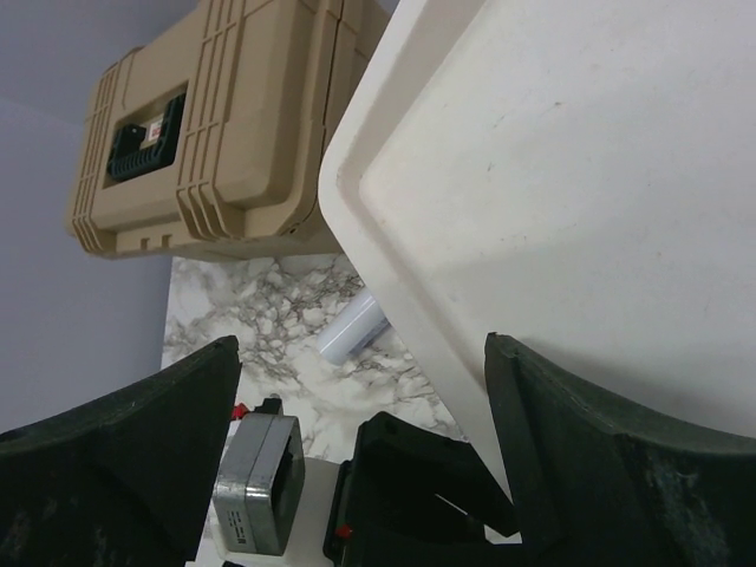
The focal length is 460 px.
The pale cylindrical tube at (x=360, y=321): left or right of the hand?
left
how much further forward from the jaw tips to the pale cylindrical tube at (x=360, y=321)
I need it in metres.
0.194 m
